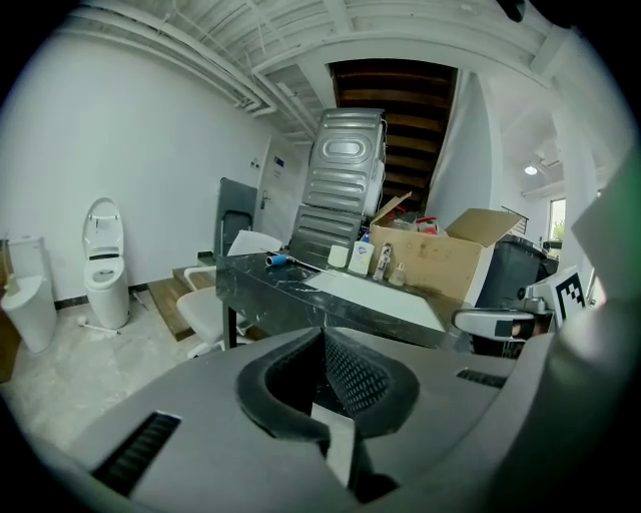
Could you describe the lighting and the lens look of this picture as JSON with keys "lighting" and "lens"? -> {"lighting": "bright indoor", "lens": "wide fisheye with dark corners"}
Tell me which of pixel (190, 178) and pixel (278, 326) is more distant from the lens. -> pixel (190, 178)
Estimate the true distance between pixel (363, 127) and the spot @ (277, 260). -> about 44.9 inches
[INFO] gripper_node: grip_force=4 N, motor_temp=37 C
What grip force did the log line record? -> The log line recorded a grip force of 4 N.
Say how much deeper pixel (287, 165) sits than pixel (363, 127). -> about 81.3 inches
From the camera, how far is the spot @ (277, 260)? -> about 21.1 inches
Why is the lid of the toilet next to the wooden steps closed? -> It isn't closed; the lid is up.
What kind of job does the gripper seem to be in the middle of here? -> Unclear; possibly cleaning or tidying
